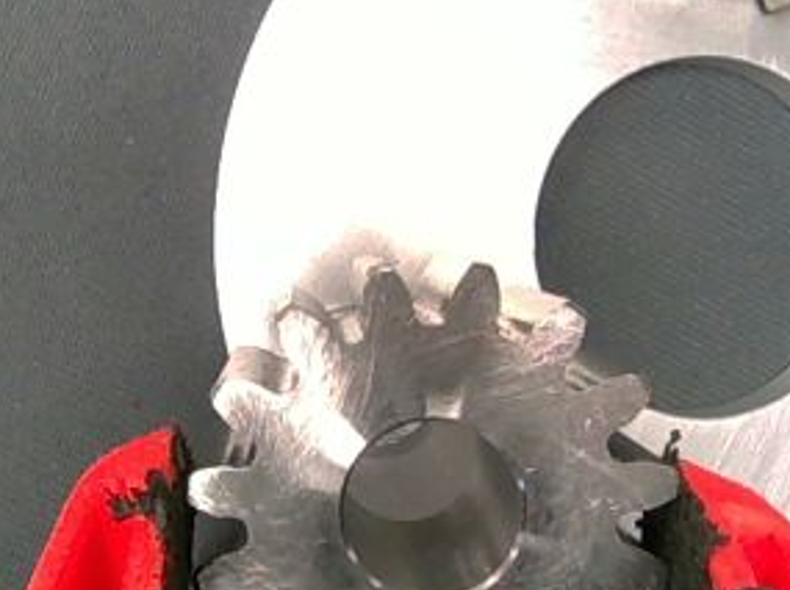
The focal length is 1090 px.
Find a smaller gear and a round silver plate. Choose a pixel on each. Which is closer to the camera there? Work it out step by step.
Smaller gear: at (428, 530), depth ≈ 8.9 cm
Round silver plate: at (381, 98), depth ≈ 14.8 cm
Comparison: 8.9 < 14.8
Closer: smaller gear
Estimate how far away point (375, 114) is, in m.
0.148
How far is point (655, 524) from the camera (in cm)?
9.3
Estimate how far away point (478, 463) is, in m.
0.089
